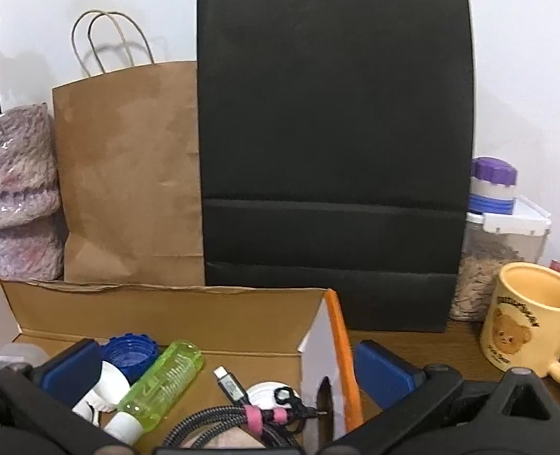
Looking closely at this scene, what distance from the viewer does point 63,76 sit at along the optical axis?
44.1cm

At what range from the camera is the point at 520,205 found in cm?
37.6

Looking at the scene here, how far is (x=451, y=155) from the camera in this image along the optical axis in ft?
1.036

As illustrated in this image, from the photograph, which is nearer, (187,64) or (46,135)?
(187,64)

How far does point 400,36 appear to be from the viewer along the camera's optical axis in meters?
0.293

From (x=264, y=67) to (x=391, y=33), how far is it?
116 mm

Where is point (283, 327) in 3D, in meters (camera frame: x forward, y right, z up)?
(0.324, 0.004, -0.086)

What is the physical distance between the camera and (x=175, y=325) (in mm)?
327

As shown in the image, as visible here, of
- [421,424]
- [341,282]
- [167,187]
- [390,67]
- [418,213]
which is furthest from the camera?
[167,187]

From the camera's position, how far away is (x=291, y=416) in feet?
0.734

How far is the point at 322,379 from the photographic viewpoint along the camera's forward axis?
24.8cm

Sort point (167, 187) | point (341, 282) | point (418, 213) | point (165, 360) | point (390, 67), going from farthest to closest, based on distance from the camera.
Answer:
point (167, 187), point (341, 282), point (418, 213), point (390, 67), point (165, 360)

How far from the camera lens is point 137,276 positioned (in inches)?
16.71

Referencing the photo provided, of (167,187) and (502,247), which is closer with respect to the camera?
(502,247)

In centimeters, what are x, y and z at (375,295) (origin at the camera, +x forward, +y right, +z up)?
(36.5, 9.4, -6.4)

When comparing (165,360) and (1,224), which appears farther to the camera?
(1,224)

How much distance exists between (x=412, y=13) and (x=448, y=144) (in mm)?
119

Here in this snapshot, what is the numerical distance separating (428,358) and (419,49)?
275 millimetres

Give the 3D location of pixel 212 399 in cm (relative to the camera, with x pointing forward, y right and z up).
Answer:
(28.0, -5.0, -13.5)

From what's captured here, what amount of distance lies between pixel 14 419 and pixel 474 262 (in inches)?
15.50

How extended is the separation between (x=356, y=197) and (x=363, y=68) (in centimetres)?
11.4

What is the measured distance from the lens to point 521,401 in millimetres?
74

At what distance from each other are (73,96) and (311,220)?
32.4cm
